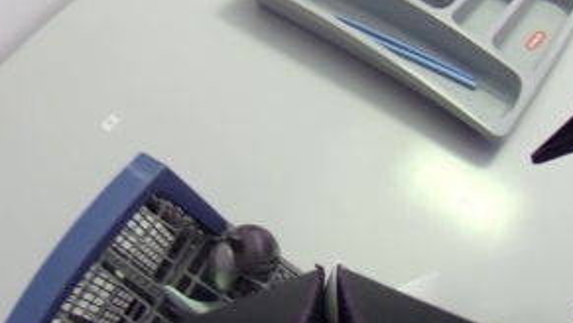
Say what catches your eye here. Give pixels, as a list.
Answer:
- basket (81, 294)

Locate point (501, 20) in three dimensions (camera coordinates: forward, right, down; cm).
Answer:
(43.0, 23.2, -15.5)

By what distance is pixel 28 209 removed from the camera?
0.43m

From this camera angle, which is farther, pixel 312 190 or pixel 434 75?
pixel 434 75

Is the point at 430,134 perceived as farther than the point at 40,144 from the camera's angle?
No

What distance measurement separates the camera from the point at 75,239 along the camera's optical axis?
16.8 centimetres

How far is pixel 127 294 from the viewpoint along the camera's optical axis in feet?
0.84

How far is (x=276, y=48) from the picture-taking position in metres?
0.49

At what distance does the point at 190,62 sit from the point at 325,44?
158 mm

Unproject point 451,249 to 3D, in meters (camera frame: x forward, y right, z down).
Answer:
(0.359, 0.141, 0.076)

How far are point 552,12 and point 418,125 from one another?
10.62 inches

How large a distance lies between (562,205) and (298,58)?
31.6 cm

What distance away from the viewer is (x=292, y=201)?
1.311 ft

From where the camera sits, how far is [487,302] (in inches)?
13.03

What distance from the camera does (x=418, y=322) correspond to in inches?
2.47

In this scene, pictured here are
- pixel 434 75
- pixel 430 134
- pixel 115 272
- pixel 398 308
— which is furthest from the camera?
pixel 434 75

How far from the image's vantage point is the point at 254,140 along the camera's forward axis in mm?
437

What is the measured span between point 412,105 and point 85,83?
0.39 meters
